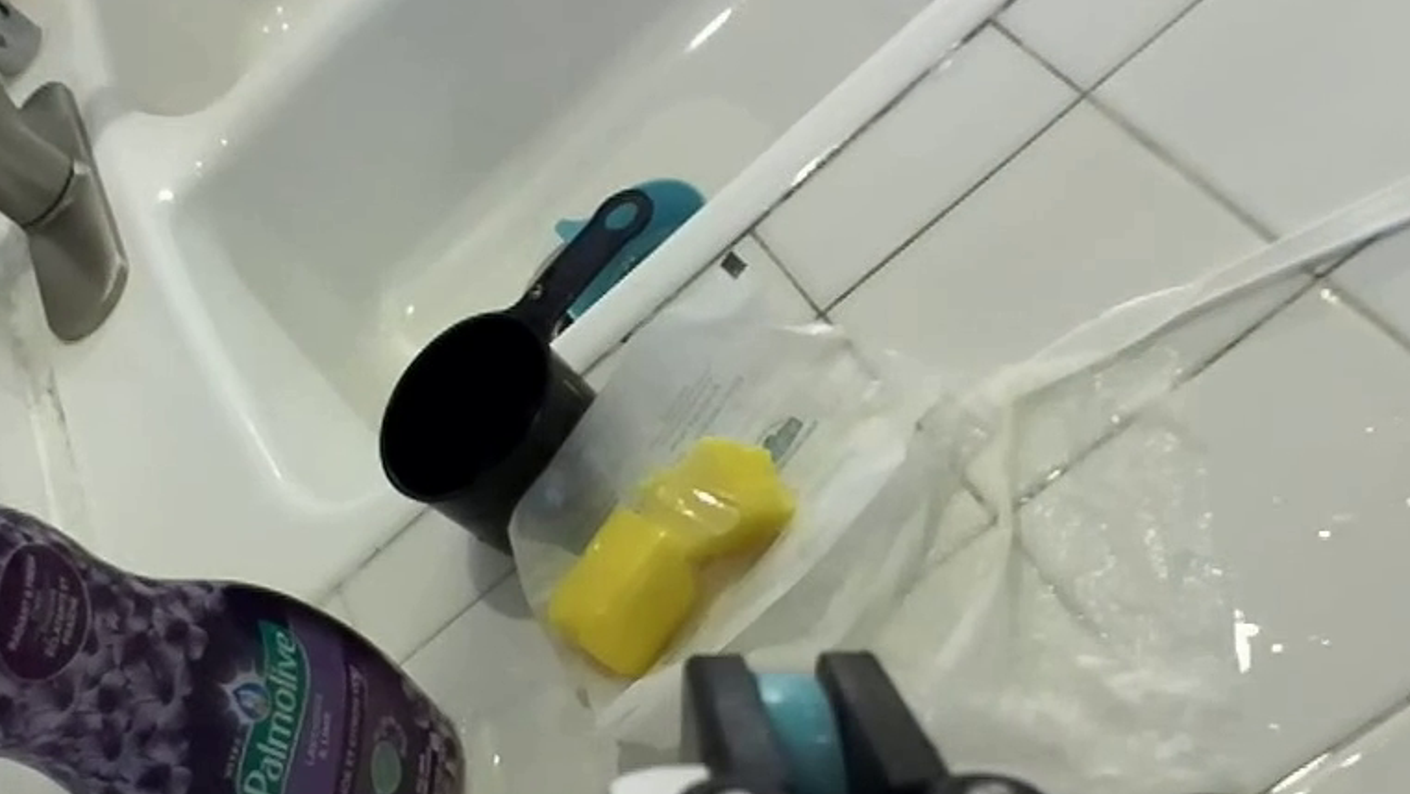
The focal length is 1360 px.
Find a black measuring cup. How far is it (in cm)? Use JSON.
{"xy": [487, 400], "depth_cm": 50.9}
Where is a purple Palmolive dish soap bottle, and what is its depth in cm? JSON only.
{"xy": [191, 696], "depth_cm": 40.0}
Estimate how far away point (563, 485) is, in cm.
47.9
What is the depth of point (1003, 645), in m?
0.398
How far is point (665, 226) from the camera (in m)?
0.558
